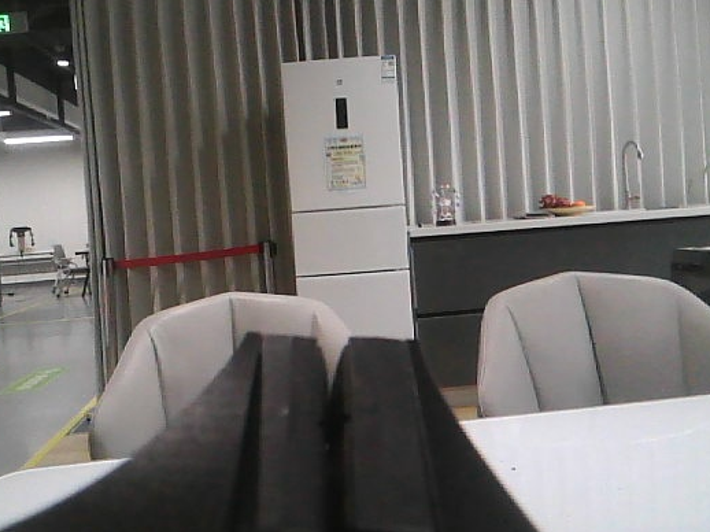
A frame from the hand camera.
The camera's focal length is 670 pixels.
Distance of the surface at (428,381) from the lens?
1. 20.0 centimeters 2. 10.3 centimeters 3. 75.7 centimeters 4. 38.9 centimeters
2. 10.3 centimeters
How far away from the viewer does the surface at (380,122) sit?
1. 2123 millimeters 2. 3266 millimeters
2. 3266 millimeters
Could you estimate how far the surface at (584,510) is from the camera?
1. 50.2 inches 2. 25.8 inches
2. 25.8 inches
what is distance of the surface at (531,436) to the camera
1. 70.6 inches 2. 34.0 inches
2. 34.0 inches
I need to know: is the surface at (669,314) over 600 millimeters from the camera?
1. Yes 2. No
1. Yes
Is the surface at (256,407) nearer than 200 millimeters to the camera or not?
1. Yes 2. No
1. Yes
